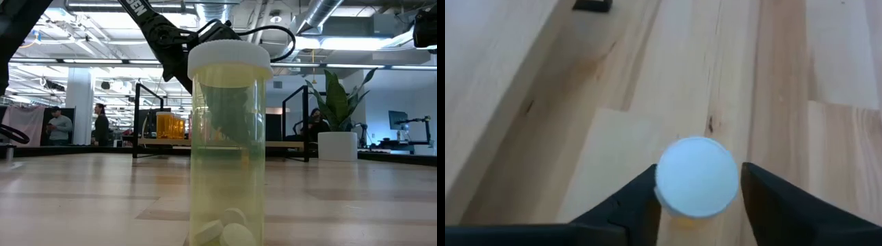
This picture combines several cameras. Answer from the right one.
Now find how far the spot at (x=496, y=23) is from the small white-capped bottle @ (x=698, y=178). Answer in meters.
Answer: 0.136 meters
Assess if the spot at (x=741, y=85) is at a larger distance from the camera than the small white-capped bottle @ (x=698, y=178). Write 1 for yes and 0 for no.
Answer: 1
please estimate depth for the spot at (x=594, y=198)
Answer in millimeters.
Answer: 142 millimeters
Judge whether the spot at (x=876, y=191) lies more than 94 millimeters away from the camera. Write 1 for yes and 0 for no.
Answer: 1
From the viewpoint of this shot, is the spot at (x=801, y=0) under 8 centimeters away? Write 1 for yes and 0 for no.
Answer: 0
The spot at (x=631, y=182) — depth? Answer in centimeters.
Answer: 8.6 centimeters
